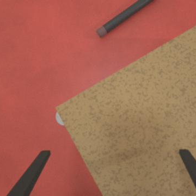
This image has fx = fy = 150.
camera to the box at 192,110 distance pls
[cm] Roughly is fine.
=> Close to 12 centimetres.
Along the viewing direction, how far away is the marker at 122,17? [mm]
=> Looks like 188 millimetres.
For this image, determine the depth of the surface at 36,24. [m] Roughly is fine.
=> Its depth is about 0.22 metres.
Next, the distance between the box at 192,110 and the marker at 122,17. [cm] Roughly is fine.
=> Around 14 centimetres.
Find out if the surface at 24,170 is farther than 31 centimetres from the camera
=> no
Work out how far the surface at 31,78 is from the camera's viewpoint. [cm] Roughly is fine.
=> 21 centimetres, roughly.
